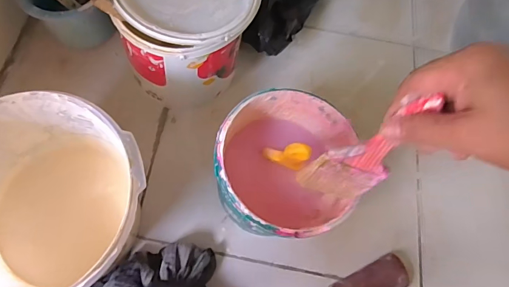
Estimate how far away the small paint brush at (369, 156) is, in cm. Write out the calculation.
Edges: (303, 186), (444, 98)
Actual span parallel to the image plane ~ 14.1 cm
Apparent span = sqrt((444 - 303)**2 + (186 - 98)**2) = 166 px
Focal length ~ 380 px
Depth = focal length * actual span / apparent span = 380 * 14.1 / 166 = 32.3 cm
